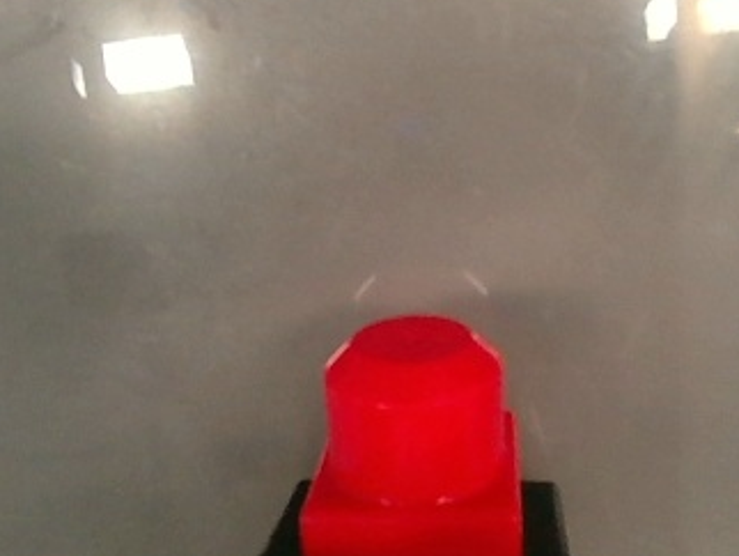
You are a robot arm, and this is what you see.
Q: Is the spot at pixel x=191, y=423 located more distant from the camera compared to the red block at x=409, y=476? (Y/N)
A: Y
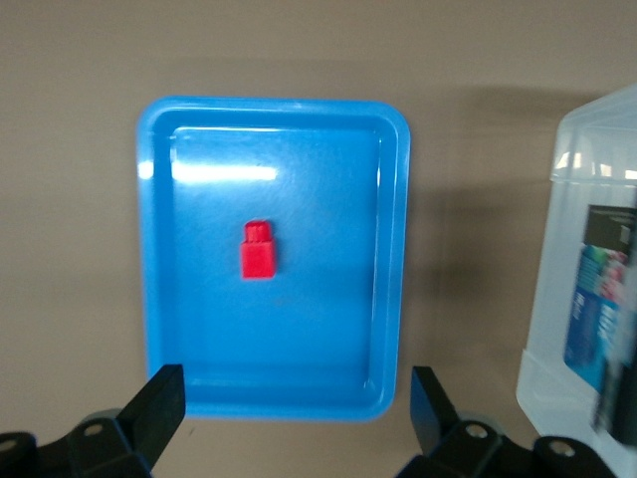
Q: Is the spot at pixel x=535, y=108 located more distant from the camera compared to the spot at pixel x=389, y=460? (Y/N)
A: N
